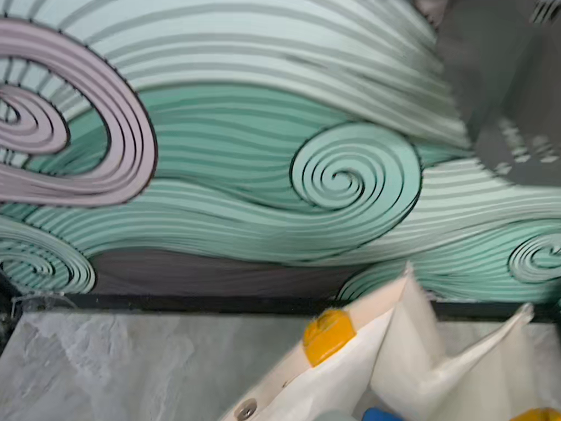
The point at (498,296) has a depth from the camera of 48.2 cm.
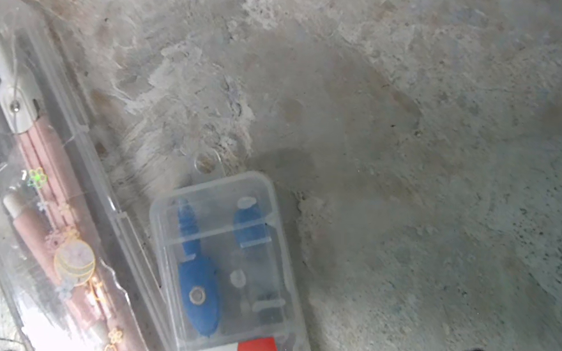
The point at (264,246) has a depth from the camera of 14.3 cm.
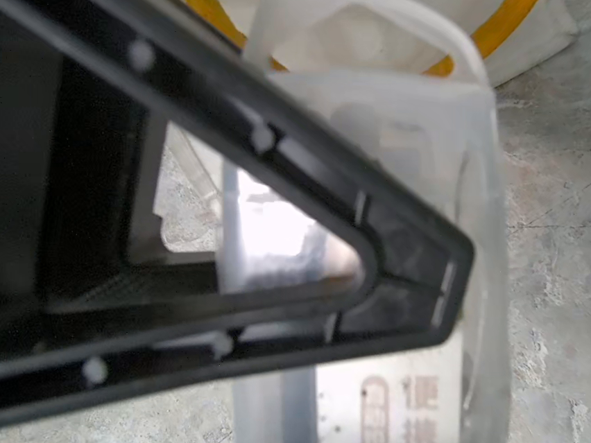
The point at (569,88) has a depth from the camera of 33.6 cm.
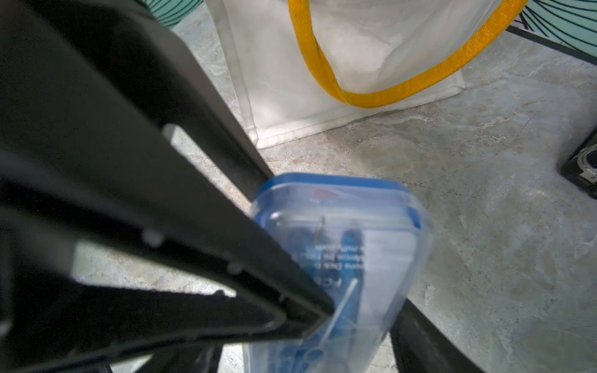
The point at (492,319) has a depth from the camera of 22.1 cm.
